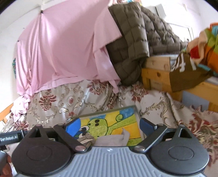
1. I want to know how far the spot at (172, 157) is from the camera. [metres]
0.041 metres
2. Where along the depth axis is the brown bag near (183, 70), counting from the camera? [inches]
10.9 inches
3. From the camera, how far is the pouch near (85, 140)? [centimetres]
31.9 centimetres
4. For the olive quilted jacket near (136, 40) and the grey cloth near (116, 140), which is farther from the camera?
the olive quilted jacket
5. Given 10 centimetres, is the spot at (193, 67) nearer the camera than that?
nope
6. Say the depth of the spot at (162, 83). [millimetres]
439 millimetres
